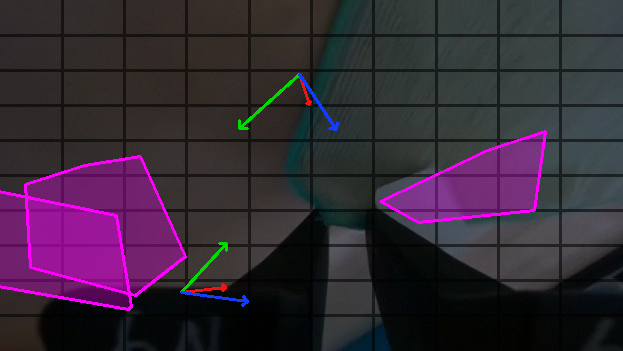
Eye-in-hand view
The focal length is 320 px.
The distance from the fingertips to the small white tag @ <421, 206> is 5 cm.
